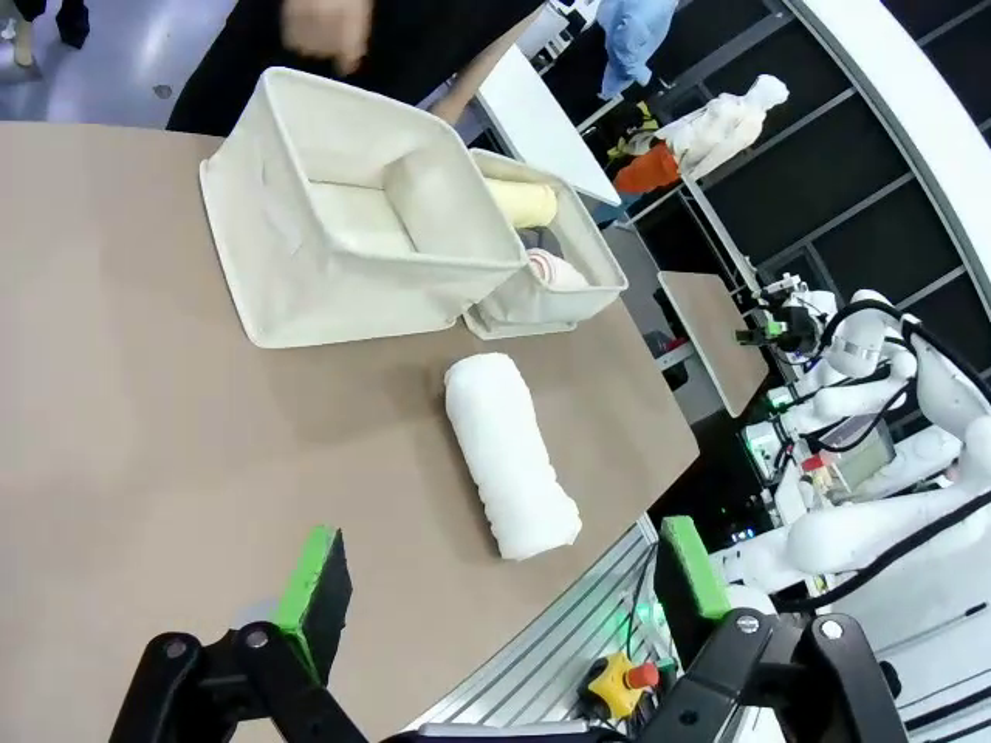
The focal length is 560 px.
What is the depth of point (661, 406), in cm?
104.9
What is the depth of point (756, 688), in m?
0.09
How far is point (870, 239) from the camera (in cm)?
324.7
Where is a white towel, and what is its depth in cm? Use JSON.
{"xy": [510, 455], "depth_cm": 53.0}
